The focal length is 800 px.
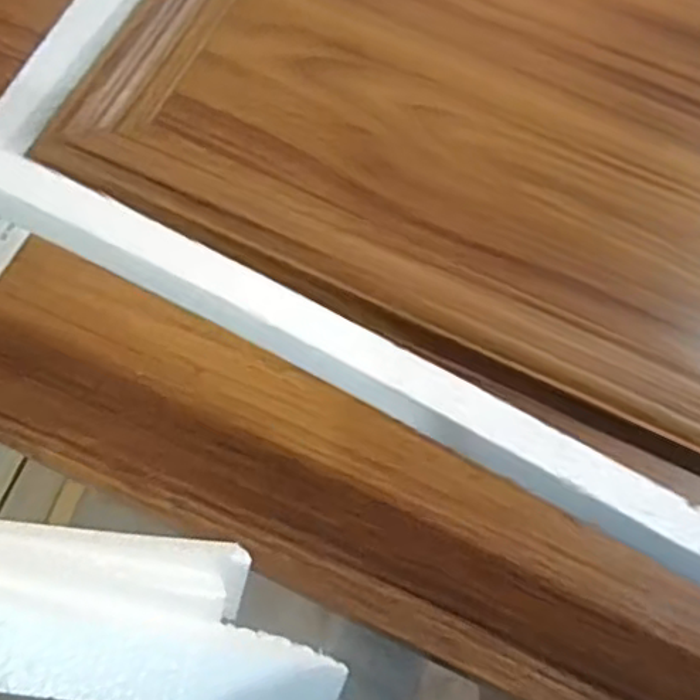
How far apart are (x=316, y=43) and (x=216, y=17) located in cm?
6.5

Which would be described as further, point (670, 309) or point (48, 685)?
point (670, 309)

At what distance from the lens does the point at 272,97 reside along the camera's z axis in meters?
0.504

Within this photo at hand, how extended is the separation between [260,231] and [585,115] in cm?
22.5

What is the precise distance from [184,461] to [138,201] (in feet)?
0.494

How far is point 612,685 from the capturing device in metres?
0.383

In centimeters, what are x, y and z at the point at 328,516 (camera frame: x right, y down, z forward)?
(-1.2, 8.7, 40.6)

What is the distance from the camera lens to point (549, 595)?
398 mm

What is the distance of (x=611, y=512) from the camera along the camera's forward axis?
34.1 centimetres

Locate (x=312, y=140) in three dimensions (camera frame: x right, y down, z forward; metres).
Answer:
(-0.024, -0.124, 0.494)

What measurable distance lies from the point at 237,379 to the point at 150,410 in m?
0.049

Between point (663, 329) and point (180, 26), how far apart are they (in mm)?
346

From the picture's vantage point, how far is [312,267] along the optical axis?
0.451m

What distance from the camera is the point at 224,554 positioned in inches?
13.03

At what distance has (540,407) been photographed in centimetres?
43.7

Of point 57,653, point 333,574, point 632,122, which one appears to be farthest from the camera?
point 632,122

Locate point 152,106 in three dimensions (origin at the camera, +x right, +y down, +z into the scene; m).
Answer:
(-0.120, -0.145, 0.494)

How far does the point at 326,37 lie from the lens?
1.711 ft

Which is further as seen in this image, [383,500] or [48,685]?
[383,500]

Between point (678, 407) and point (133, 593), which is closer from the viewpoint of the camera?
point (133, 593)

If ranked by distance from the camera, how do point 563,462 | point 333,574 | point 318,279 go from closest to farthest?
point 563,462, point 333,574, point 318,279

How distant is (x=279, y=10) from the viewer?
52.3 cm

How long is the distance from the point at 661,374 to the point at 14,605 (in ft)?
1.140
